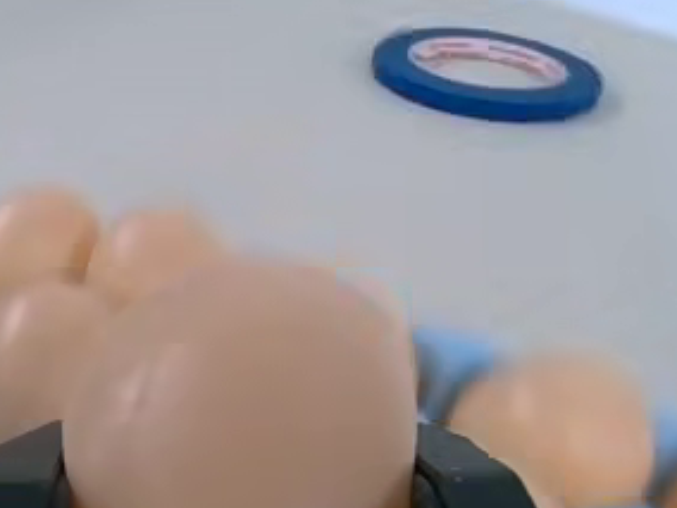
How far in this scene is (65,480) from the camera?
0.076m

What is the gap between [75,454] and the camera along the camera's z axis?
0.077 m

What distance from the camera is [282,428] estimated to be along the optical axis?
0.076 metres

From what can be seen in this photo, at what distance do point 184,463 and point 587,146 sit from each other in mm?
409

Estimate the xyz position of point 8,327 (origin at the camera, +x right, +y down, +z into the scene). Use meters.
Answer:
(-0.067, 0.015, 0.186)

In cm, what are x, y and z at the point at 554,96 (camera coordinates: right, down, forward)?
(10.0, -7.3, 48.6)

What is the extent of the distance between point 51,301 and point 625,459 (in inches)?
4.68

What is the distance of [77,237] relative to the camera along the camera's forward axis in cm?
23.4

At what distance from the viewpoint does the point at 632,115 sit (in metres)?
0.502

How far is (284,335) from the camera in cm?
8.2

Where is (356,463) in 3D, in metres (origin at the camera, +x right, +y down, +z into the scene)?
(0.001, 0.017, 0.078)

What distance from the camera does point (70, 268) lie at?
228mm

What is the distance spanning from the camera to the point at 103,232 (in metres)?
0.241

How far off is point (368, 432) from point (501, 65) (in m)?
0.465

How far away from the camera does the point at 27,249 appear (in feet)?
0.743

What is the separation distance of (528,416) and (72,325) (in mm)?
93
